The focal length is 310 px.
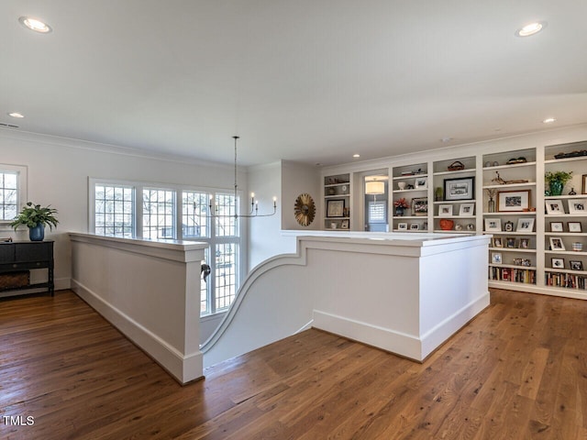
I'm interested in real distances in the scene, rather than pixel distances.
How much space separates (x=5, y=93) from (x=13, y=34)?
4.58ft

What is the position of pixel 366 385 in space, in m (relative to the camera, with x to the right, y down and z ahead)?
(0.49, 1.11, 2.09)

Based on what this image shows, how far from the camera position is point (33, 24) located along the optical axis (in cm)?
212

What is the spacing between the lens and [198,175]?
22.3ft

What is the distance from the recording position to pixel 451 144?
17.8 ft

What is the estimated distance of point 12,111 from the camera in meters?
3.75

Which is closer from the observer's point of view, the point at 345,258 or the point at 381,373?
the point at 381,373

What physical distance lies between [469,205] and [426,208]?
75 cm

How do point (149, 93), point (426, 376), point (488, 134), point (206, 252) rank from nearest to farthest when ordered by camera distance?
point (426, 376)
point (149, 93)
point (488, 134)
point (206, 252)

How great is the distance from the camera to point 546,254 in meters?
4.96

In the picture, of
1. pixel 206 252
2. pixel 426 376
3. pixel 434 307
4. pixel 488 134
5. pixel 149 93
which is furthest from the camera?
pixel 206 252

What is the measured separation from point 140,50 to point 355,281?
2626 mm

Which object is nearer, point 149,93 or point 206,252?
point 149,93

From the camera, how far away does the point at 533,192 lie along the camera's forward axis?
508 cm

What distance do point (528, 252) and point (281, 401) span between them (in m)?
5.06

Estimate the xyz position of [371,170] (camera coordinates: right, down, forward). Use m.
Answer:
(1.73, -1.11, 6.93)

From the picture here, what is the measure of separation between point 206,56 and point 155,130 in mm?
2407

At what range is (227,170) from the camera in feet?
23.9

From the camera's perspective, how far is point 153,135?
189 inches

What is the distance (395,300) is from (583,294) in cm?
384

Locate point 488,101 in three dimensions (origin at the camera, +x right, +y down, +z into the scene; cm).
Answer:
(216, -132, 345)

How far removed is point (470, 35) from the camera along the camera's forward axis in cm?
223
